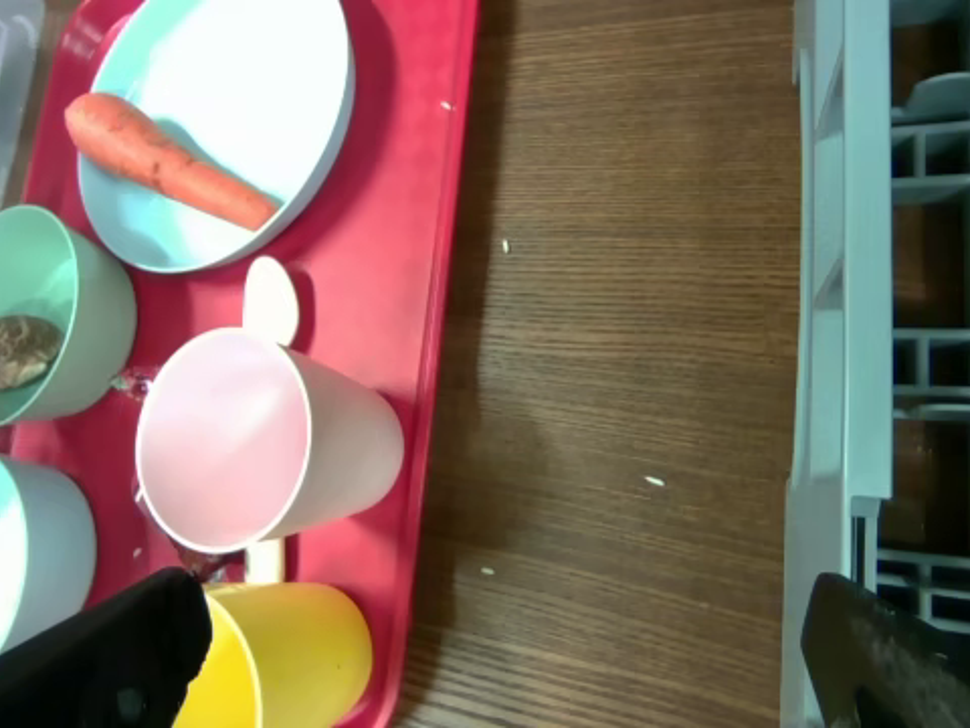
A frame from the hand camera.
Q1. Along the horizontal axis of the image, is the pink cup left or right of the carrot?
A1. right

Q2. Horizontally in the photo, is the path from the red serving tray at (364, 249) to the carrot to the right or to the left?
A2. left

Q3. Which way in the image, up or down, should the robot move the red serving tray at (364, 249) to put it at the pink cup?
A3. down

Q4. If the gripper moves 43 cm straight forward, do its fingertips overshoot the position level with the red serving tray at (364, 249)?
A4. yes

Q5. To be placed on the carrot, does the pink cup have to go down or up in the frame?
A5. up

